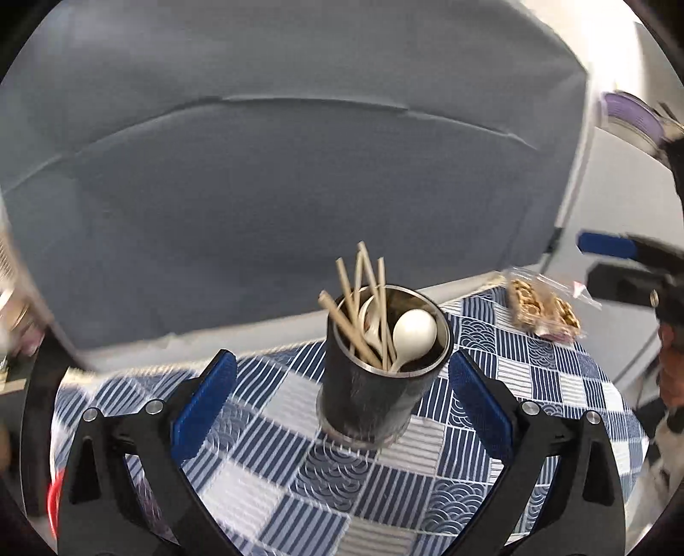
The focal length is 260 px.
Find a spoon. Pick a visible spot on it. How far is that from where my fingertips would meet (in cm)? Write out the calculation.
Where the fingertips would meet: pixel (341, 346), depth: about 13.1 cm
Spoon: pixel (414, 335), depth: about 21.9 cm
Forward = object depth - fingertip depth = 21.9 - 13.1 = 8.8 cm
Right of the fingertips: about 6.3 cm
Down from the fingertips: about 1.5 cm
Straight-line distance = sqrt(forward^2 + right^2 + down^2) = sqrt(8.8^2 + 6.3^2 + 1.5^2) = 10.9 cm
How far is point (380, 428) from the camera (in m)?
0.224
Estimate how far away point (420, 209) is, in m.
0.366
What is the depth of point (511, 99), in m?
0.287
